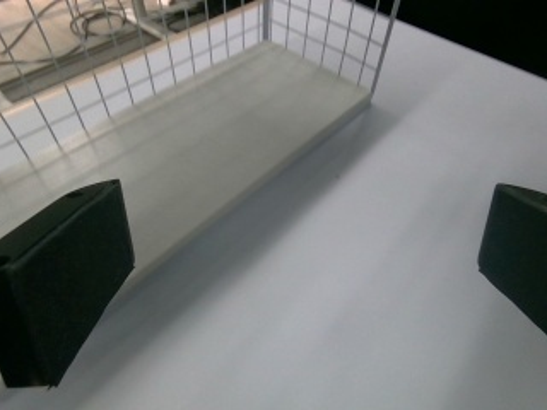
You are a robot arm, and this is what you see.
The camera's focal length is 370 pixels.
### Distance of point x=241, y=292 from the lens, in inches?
10.0 inches

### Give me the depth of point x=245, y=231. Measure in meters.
0.286 meters

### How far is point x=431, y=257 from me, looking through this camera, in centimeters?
28.0 centimeters

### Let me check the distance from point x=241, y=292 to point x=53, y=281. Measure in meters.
0.195 meters

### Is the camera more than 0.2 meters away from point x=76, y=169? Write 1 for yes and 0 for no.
1

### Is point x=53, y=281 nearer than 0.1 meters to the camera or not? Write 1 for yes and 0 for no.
1

